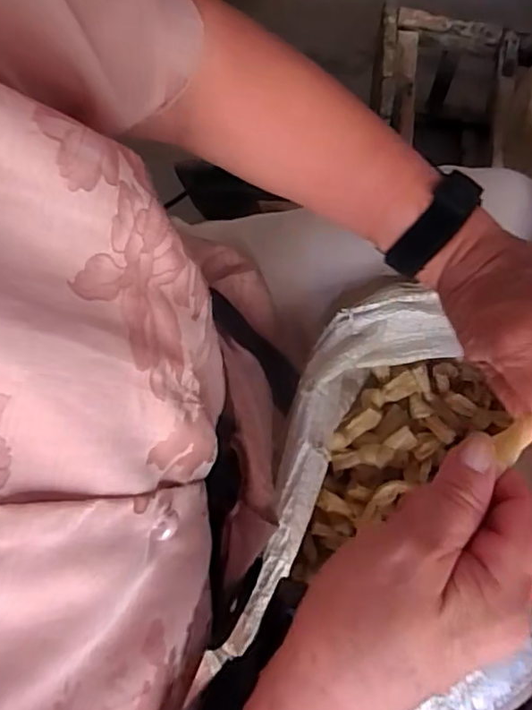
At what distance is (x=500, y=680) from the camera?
1.187 feet

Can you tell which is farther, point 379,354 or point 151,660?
point 379,354

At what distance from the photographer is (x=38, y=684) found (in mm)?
205

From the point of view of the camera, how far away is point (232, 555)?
0.330 m

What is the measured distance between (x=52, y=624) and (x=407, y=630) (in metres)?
0.114

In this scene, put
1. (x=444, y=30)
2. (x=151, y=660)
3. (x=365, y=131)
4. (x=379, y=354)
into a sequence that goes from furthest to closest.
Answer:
(x=444, y=30), (x=379, y=354), (x=365, y=131), (x=151, y=660)

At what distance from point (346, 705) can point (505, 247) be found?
22.5 cm

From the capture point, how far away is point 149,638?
0.799 ft

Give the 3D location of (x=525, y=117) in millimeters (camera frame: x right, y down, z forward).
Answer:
(300, -278, 594)

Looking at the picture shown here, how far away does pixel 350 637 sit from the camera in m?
0.213

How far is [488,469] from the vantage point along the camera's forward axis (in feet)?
0.776

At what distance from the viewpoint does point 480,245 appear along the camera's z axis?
0.307 meters

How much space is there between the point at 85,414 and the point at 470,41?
0.731 meters

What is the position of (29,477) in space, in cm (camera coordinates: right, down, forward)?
(-7.0, 3.2, 19.4)

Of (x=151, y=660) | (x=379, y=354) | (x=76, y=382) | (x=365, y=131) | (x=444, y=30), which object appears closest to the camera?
(x=76, y=382)

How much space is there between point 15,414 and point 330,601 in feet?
0.409

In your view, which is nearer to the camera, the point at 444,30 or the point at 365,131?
the point at 365,131

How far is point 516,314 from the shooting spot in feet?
0.879

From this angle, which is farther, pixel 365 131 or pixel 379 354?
pixel 379 354

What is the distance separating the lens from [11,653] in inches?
7.90

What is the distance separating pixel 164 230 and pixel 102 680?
158 mm

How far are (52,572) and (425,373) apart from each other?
38.9 cm

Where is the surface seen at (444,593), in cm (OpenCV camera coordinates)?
(6.5, 7.9, 21.6)
